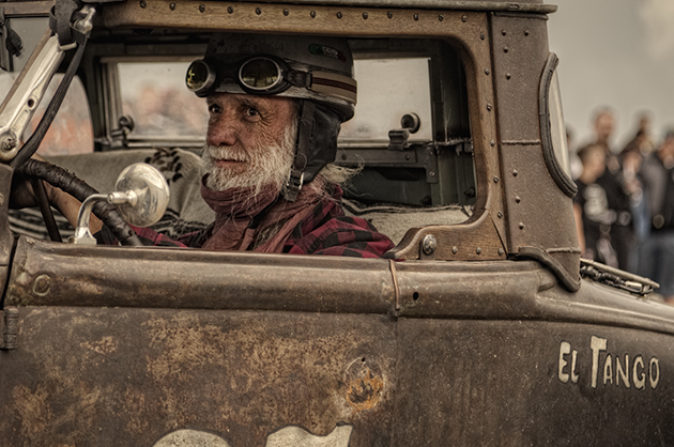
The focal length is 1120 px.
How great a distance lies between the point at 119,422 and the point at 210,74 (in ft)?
3.71

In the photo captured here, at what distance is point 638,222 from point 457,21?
850 centimetres

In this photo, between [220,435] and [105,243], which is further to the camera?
[105,243]

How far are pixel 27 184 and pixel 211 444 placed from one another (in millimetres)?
792

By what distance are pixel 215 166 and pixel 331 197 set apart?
37cm

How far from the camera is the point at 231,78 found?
328 centimetres

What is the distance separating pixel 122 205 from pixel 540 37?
1341mm

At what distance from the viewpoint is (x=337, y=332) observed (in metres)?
2.79

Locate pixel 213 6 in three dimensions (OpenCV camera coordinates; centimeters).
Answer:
(-31, -54, 275)

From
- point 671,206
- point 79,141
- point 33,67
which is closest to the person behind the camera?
point 33,67

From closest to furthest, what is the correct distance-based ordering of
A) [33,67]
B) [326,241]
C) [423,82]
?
1. [33,67]
2. [326,241]
3. [423,82]

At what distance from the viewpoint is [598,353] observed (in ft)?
10.8

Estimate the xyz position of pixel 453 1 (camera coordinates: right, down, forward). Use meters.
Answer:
(0.31, -0.60, 3.01)

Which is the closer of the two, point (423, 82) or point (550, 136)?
point (550, 136)

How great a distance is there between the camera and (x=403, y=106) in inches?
160

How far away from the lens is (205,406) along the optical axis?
2675 millimetres

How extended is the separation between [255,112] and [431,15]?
66 cm

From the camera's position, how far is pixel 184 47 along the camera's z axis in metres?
4.64

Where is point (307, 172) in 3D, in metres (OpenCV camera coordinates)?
(-0.09, -0.16, 3.48)

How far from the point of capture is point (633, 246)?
35.2 ft

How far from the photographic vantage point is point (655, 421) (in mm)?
3490

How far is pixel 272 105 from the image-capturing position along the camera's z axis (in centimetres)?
338

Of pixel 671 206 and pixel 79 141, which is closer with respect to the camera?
pixel 79 141
